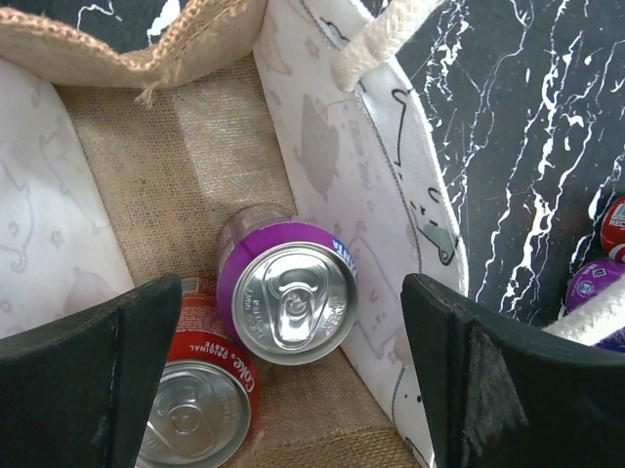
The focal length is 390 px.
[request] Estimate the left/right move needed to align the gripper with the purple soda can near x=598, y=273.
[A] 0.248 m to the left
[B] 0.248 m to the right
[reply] B
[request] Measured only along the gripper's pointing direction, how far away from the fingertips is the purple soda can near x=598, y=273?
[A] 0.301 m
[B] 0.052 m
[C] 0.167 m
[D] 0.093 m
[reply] D
